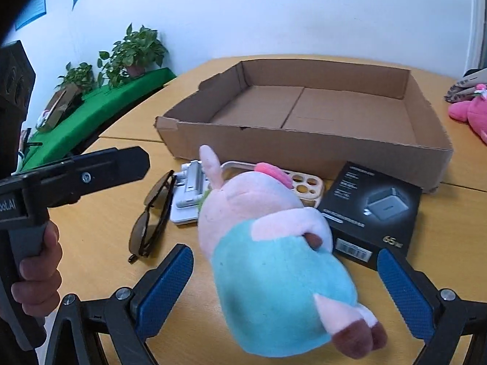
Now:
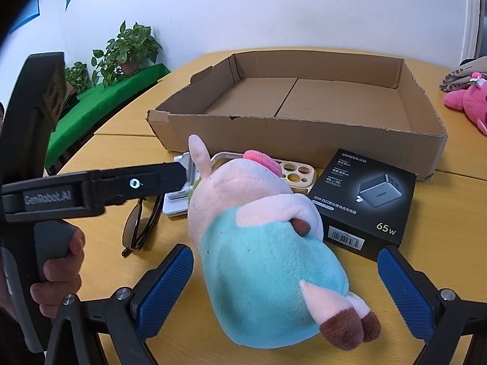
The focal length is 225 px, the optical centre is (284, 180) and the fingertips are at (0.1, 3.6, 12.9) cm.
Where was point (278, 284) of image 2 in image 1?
[293, 297]
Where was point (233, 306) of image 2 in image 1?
[248, 317]
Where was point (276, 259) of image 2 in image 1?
[291, 273]
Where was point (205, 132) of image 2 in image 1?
[214, 141]
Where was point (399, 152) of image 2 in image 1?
[405, 165]
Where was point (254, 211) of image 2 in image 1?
[269, 225]
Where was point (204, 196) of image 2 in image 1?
[216, 208]
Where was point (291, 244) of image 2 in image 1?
[305, 258]
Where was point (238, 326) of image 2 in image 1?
[252, 336]
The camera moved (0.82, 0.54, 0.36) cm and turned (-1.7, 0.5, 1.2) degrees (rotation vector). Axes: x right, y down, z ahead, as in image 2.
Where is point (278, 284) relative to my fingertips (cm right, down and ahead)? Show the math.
Same point in image 1: (293, 297)
Lens distortion: too large to triangulate
Estimated depth ≈ 10.8 cm
Right of the camera ≈ -0.3 cm
Down from the camera ≈ 5.4 cm
From the fingertips = (right, down, depth) - fingertips = (-0.3, 5.4, 10.8) - (0.1, 3.6, 12.9) = (-0.4, 1.8, -2.1) cm
Would the fingertips close on that exact spot? maybe
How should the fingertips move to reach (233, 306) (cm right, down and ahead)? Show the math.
Same point in image 1: (248, 317)
Lens distortion: too large to triangulate
Estimated depth ≈ 11.2 cm
Right of the camera ≈ -2.9 cm
Down from the camera ≈ 7.2 cm
From the fingertips = (right, down, depth) - fingertips = (-2.9, 7.2, 11.2) - (0.1, 3.6, 12.9) = (-3.0, 3.6, -1.7) cm
Would the fingertips close on that exact spot? no
